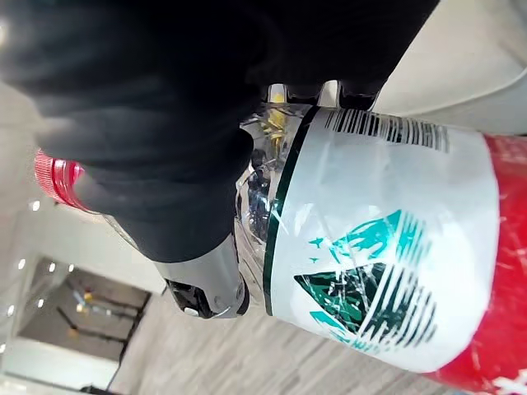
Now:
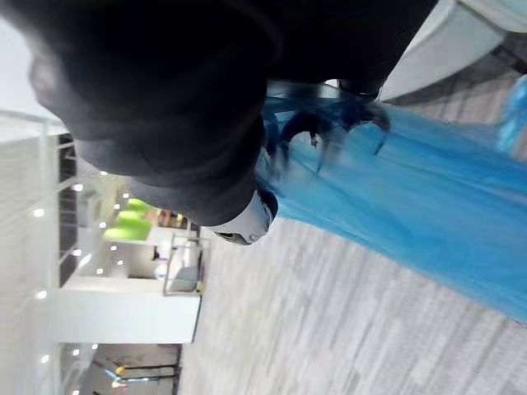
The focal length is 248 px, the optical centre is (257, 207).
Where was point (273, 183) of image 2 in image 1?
moved
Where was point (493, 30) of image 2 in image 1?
out of view
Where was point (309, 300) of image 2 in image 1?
hidden
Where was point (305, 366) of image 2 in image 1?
[251, 354]
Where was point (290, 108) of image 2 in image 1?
moved
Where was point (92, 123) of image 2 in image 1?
on the gripper
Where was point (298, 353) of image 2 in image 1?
[249, 340]
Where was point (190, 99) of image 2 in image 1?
on the gripper
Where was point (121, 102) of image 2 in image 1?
on the gripper
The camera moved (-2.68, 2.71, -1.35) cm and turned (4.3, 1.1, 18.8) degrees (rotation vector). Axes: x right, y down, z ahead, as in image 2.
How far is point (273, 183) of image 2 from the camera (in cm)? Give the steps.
Match in image 1: it moved, so can't triangulate
Depth ≈ 11.5 cm
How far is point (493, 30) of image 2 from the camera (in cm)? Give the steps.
Match in image 1: out of view, so can't triangulate
Depth ≈ 36.0 cm
